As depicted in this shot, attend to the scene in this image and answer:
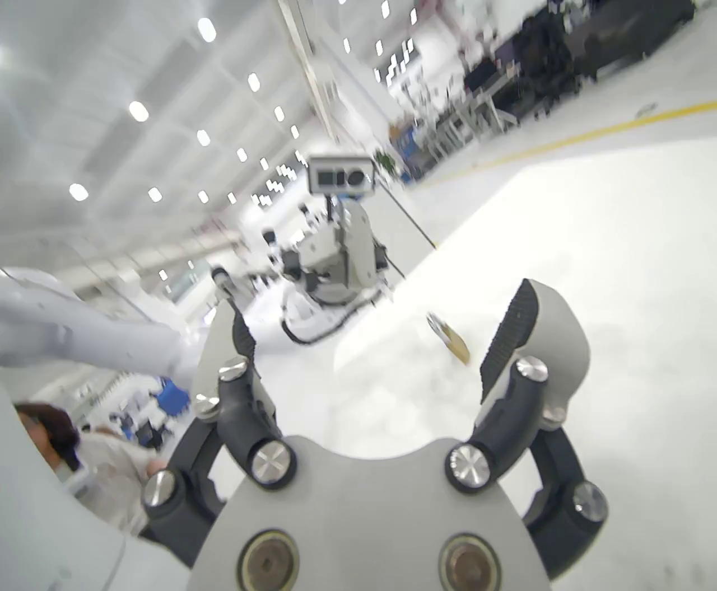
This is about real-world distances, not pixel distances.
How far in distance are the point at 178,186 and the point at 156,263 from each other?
166.0cm

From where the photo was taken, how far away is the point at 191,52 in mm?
3006

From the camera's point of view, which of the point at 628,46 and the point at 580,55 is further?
the point at 580,55

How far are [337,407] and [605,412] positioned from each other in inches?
14.71

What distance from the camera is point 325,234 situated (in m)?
0.226

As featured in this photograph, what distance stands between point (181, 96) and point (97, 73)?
116.4 centimetres

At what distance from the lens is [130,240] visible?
481.8cm

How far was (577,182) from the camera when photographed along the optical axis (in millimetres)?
393

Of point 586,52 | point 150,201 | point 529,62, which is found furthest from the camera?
point 150,201

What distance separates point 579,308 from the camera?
0.790 feet

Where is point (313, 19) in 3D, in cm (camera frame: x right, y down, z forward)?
(-84.1, -419.2, 397.9)

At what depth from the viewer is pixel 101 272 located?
4.376 m

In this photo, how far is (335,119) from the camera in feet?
19.578

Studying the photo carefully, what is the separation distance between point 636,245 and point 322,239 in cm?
29.2

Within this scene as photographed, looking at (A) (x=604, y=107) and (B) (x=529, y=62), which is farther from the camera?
(B) (x=529, y=62)

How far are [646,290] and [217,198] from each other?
23.097ft

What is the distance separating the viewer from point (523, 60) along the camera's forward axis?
3457mm

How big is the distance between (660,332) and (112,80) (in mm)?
4417

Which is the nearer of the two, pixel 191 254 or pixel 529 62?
pixel 529 62

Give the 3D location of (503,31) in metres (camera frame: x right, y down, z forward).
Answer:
(2.793, -5.136, 5.085)

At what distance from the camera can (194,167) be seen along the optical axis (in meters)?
4.776

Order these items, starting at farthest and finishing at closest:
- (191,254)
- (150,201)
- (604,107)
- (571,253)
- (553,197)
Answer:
(191,254) > (150,201) > (604,107) > (553,197) > (571,253)

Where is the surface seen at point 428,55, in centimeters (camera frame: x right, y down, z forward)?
(140.6, -509.3, 576.2)
